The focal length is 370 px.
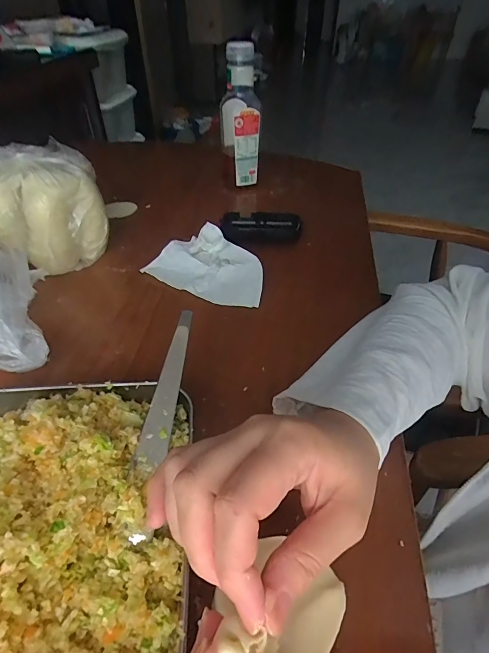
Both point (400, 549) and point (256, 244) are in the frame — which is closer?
point (400, 549)

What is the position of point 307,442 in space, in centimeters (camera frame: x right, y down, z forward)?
(2.9, 5.3, 17.2)

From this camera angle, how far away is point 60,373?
350mm

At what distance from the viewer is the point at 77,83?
46.05 inches

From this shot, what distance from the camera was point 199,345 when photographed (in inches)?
14.80

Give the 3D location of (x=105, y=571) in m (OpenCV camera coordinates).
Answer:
(-0.079, 0.138, 0.211)

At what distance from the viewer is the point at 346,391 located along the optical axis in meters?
0.259

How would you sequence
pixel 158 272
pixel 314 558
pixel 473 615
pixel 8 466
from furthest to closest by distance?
1. pixel 158 272
2. pixel 473 615
3. pixel 8 466
4. pixel 314 558

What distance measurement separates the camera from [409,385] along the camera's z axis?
0.272 metres

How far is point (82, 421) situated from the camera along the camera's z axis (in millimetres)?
246

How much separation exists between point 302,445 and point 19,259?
0.338 m

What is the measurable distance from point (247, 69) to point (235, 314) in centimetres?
40.3

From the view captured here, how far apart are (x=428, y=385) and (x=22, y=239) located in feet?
1.511

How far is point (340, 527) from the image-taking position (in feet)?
0.566

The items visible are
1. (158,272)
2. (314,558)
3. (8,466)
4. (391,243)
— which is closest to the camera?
(314,558)

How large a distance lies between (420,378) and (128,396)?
224 millimetres

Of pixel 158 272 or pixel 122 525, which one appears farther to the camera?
pixel 158 272

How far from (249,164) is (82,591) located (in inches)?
24.12

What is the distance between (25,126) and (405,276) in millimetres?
1591

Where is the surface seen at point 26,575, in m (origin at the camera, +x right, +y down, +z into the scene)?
(-0.109, 0.125, 0.187)

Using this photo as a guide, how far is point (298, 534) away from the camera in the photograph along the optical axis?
0.170 m

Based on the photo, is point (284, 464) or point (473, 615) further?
point (473, 615)

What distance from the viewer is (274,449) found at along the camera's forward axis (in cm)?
16.7
